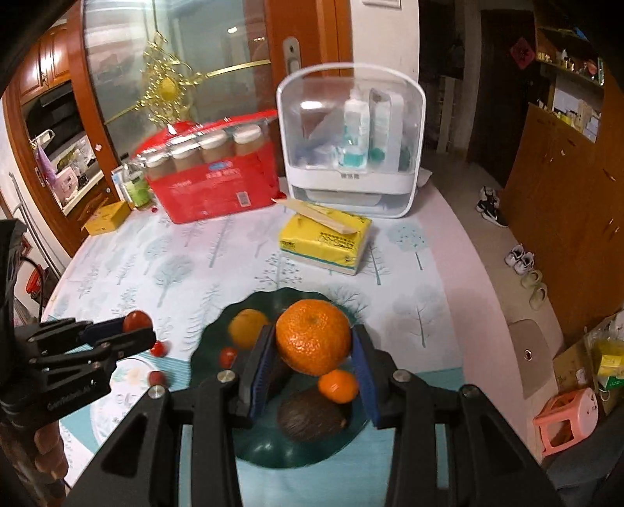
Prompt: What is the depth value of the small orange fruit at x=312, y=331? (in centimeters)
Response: 10.3 centimeters

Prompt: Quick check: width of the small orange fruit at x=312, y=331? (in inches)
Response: 1.4 inches

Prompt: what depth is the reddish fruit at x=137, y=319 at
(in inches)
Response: 6.0 inches

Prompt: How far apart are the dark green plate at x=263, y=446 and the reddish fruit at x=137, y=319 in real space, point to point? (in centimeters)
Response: 19.1 centimeters

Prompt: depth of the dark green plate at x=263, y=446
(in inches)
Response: 8.3 inches

